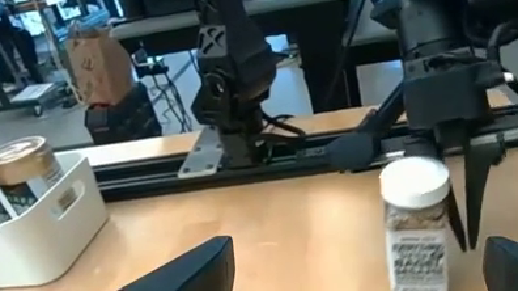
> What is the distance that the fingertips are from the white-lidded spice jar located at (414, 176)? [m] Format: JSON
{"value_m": 0.192}
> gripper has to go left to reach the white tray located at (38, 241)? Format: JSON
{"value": true}
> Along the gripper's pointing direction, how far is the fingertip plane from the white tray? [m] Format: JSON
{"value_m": 0.260}
